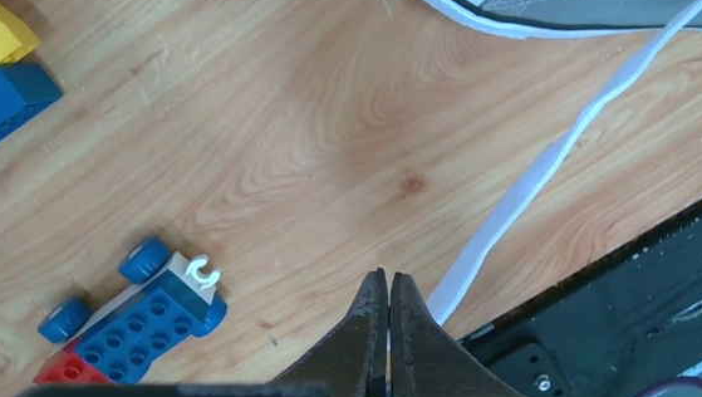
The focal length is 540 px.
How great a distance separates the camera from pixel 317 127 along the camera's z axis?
0.302m

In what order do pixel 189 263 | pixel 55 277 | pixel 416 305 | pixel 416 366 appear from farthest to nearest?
pixel 55 277, pixel 189 263, pixel 416 305, pixel 416 366

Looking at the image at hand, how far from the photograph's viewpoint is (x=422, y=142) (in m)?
0.307

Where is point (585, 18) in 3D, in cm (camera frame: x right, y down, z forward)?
(11.3, -8.7, 25.4)

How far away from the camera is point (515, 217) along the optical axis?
328 mm

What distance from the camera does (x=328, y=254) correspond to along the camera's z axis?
0.333 meters

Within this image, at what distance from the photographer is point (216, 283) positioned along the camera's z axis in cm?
33.9

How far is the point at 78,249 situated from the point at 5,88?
10.4cm

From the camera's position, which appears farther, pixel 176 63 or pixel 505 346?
pixel 505 346

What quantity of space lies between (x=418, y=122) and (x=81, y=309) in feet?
0.736

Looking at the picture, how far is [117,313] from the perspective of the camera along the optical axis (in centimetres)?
29.7

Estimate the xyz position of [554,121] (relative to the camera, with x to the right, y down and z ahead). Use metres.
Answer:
(0.117, -0.044, 0.304)

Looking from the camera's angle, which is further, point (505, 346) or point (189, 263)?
point (505, 346)

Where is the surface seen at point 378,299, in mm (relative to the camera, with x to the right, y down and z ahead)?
(6, 22, 118)

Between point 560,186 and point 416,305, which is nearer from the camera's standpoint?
point 416,305

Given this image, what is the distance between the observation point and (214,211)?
31.9cm

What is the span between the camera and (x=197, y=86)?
290 millimetres

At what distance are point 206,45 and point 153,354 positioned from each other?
167 mm

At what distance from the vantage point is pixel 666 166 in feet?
1.045

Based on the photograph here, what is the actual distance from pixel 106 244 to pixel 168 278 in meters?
0.055

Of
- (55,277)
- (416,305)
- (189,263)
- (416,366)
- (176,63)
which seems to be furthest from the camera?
(55,277)

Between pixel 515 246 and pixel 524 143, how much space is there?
68mm

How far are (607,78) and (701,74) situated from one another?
2.24 inches
